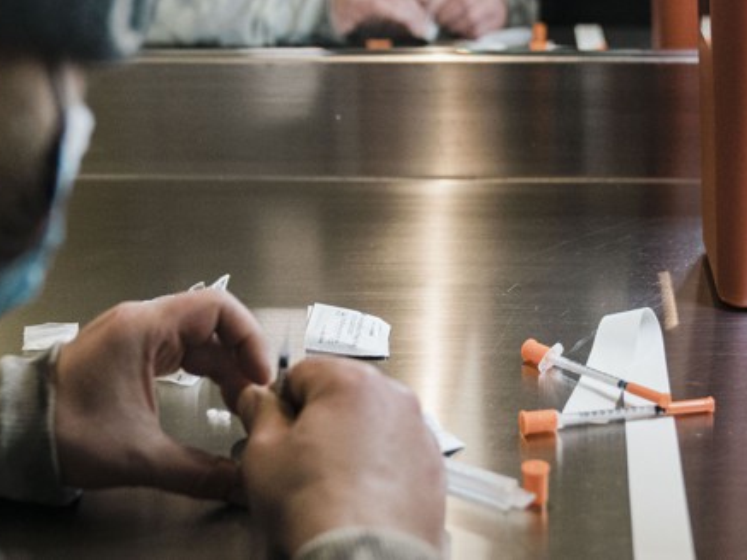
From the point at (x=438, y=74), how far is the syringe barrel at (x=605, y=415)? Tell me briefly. roughly 0.52 meters
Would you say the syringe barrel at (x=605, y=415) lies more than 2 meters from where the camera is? No
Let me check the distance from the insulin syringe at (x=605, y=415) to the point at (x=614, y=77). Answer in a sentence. It's about 0.50 meters.
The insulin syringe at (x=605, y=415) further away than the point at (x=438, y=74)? No
